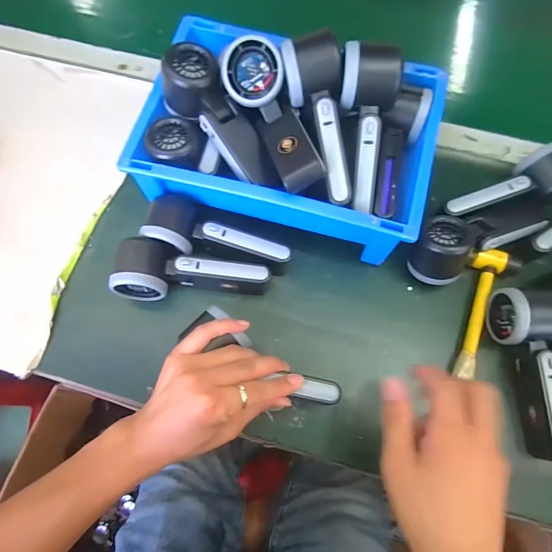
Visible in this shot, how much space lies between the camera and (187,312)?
0.423 meters

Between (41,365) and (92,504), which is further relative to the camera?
(41,365)

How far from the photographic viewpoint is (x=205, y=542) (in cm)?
45.7

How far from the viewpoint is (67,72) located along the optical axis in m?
0.538

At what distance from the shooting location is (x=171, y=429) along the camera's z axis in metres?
0.300

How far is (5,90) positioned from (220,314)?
1.461ft

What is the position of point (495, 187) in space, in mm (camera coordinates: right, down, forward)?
(244, -97, 429)

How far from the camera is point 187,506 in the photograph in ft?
1.604

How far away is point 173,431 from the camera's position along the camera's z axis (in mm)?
301

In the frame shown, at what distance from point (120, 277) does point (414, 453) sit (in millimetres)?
318

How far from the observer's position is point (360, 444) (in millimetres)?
367

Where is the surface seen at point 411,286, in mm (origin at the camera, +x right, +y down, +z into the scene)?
(155, 13, 428)

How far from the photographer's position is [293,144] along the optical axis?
369mm

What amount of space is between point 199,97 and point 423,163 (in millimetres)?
238

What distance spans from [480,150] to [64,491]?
59.1 centimetres

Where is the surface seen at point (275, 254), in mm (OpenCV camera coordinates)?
(-1, -22, 404)

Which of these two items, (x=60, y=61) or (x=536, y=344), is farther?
(x=60, y=61)

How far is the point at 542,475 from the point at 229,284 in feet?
1.203

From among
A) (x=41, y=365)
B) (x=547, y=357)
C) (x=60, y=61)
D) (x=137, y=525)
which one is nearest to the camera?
(x=547, y=357)

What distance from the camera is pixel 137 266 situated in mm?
391

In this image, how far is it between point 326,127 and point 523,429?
14.13 inches

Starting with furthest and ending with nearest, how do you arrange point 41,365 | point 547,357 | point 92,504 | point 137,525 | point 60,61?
point 60,61 > point 137,525 > point 41,365 > point 547,357 > point 92,504
